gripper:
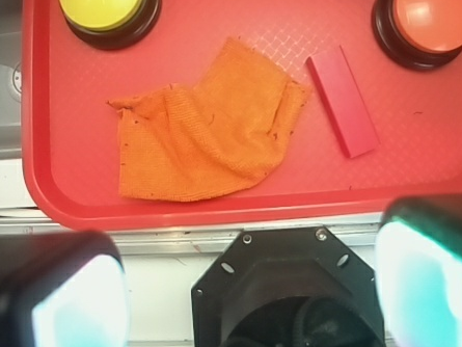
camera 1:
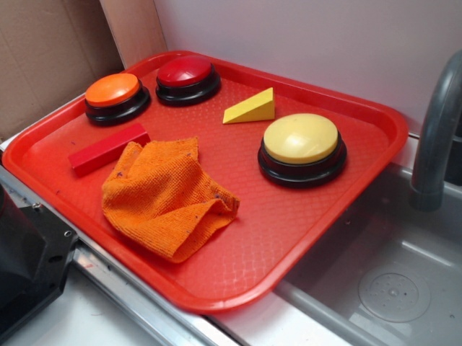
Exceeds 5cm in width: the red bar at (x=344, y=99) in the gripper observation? No.
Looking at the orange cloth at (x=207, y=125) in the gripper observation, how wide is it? To grasp the orange cloth at (x=207, y=125) in the gripper observation, the gripper must open about 9.6cm.
